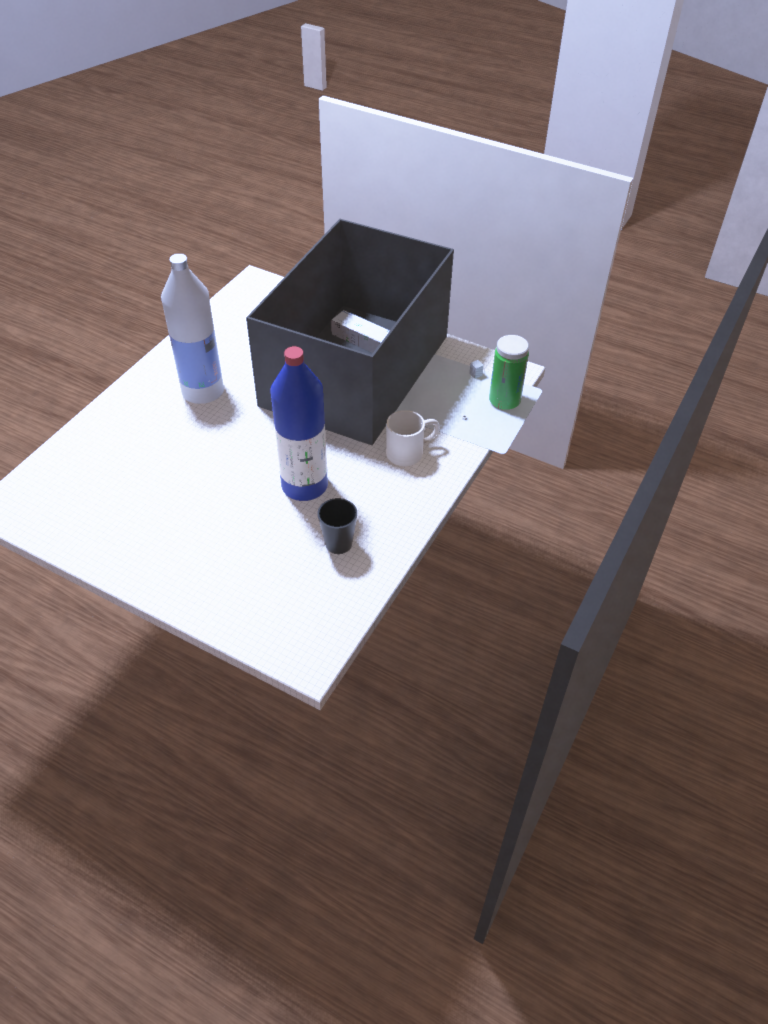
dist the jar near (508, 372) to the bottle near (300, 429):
0.5 metres.
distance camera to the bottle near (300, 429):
1.5 metres.
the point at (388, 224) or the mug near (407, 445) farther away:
The point at (388, 224).
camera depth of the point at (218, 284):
3.2 metres.
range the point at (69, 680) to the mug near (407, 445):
1.0 metres.
